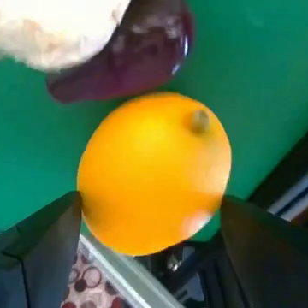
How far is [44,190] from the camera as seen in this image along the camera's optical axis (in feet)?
0.521

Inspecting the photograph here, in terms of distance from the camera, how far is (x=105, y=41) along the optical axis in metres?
0.070

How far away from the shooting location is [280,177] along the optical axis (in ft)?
0.531

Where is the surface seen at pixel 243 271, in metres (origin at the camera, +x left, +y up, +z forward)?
(-0.028, -0.038, 0.091)

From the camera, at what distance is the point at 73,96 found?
0.304 feet

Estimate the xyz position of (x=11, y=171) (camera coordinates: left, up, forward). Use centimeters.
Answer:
(7.8, -1.0, 14.4)

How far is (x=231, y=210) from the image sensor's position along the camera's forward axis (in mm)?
99

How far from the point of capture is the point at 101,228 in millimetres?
106

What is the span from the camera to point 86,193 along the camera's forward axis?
10.5cm

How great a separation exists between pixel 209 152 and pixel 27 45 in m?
0.064

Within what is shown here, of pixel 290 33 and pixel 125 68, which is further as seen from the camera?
pixel 290 33

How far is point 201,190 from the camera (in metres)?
0.099

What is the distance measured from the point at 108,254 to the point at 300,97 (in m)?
0.156

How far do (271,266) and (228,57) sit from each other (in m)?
0.074

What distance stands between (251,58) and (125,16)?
5.8cm

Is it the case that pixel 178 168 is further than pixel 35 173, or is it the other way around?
pixel 35 173

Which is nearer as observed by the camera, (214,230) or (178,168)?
(178,168)
